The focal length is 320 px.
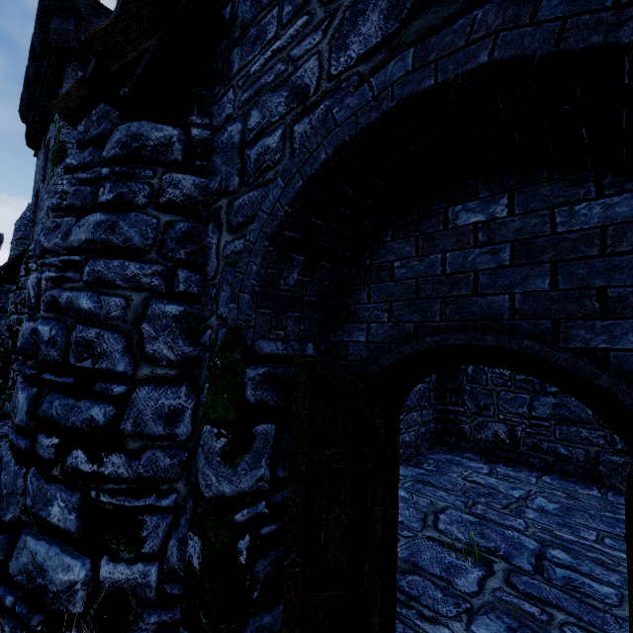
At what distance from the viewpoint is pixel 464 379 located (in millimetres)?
8969

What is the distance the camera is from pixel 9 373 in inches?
423

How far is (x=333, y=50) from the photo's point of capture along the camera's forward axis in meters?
2.23

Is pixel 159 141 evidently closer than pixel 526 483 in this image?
Yes

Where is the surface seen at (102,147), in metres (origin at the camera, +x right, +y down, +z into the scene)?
(-2.58, -2.03, 3.82)

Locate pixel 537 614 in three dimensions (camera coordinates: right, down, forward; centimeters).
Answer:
(238, 322, 341)

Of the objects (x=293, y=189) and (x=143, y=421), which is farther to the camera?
(x=143, y=421)

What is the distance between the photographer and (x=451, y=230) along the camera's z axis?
8.39 ft

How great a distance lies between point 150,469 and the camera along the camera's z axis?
2826mm

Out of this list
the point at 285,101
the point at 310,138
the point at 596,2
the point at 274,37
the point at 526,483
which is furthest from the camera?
the point at 526,483

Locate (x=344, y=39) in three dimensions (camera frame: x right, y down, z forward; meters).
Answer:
(0.19, -1.90, 2.17)

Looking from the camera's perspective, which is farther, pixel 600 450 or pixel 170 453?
pixel 600 450

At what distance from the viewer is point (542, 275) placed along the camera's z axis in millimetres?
2113

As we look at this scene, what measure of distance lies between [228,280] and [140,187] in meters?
1.55

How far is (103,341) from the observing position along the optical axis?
3.02 metres

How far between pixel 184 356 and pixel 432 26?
10.1ft

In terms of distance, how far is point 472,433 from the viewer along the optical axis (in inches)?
343

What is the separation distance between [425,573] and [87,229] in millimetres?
5607

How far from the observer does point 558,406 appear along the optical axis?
295 inches

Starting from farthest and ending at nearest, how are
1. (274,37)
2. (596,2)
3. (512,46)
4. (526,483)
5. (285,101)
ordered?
(526,483), (274,37), (285,101), (512,46), (596,2)

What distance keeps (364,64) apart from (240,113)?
148cm

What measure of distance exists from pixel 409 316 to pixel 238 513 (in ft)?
6.88

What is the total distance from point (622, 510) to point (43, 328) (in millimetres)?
9430
